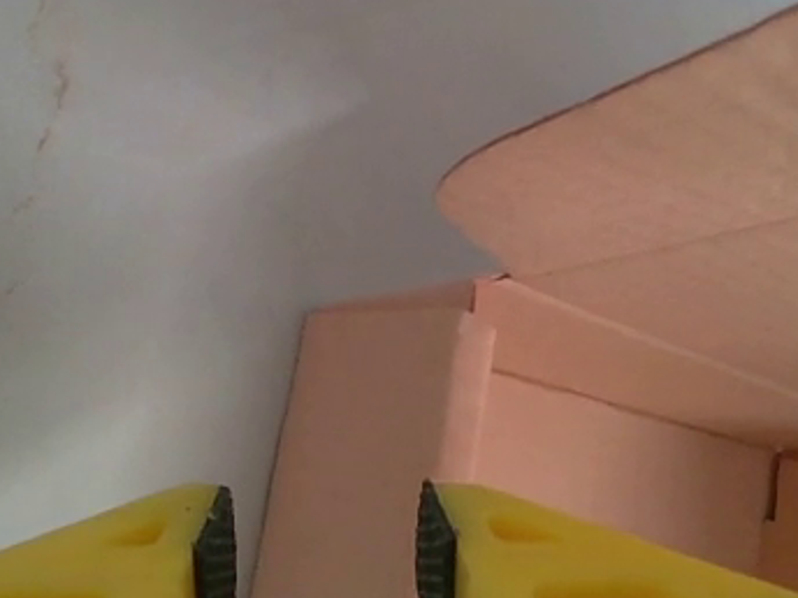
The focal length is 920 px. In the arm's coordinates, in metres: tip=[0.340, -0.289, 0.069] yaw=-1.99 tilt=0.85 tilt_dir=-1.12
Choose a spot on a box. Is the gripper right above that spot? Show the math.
Box: pixel (731, 388)
Going straight down, the gripper lands at: (126, 476)
Gap right in the image ≈ 0.107 m
Gap up in the image ≈ 0.009 m
Image right, in the arm's axes = (cos(yaw), sin(yaw)) = (cos(-1.99), sin(-1.99)) = (-0.407, -0.913)
Image up, in the arm's axes = (-sin(yaw), cos(yaw)) = (0.913, -0.407)
Move = gap right × image right + gap up × image up = 0.107 × (-0.407, -0.913) + 0.009 × (0.913, -0.407) = (-0.035, -0.101) m
New position = tip + move = (0.340, -0.289) + (-0.035, -0.101) = (0.305, -0.390) m
Distance to move = √((-0.035)² + (-0.101)²) = 0.107 m
Lined up (within 0.02 m)? 0.107 ≥ 0.02, so no
